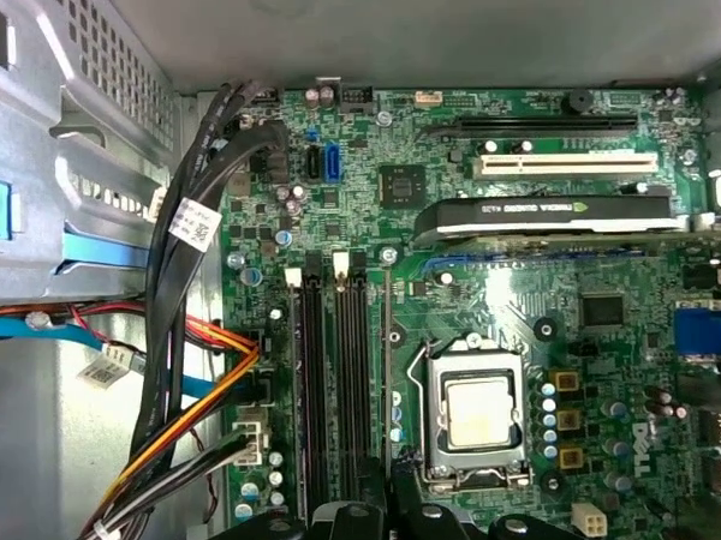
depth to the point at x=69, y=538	227 mm
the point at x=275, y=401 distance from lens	219 mm
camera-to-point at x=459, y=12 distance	174 mm
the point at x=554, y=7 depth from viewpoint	174 mm
